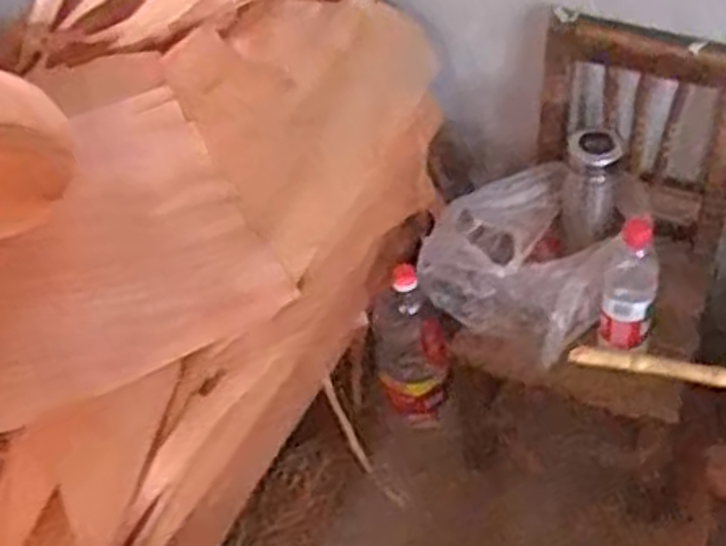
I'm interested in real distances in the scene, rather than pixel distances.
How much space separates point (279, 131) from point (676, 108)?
549 mm

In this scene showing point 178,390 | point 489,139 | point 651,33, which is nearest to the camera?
point 178,390

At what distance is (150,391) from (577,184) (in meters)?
0.627

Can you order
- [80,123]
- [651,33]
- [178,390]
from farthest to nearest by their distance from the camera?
[80,123] > [651,33] > [178,390]

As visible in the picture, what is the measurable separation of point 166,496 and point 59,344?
0.699ft

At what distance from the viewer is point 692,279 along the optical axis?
1399 mm

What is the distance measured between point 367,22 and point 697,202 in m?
0.541

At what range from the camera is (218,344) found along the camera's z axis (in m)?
1.161

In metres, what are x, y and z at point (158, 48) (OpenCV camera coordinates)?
(-0.286, -0.316, 1.438)

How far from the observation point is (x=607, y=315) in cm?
122.5

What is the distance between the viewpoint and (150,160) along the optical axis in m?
1.393

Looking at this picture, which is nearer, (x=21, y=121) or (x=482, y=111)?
(x=21, y=121)

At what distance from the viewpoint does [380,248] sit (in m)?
1.530

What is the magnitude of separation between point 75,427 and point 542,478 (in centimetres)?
74.7

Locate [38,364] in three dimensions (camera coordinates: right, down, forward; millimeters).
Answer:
(-356, 101, 1117)

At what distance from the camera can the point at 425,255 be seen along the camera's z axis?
1.338 metres

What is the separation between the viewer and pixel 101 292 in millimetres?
1198

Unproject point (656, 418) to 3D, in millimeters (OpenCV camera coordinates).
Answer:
(394, 194, 1299)

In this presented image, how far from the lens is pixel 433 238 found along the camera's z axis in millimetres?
1367

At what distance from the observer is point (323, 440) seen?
1.499 metres

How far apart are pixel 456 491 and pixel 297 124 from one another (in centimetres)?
63.3

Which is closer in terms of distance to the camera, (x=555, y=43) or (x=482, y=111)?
(x=555, y=43)

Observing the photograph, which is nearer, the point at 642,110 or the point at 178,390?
the point at 178,390
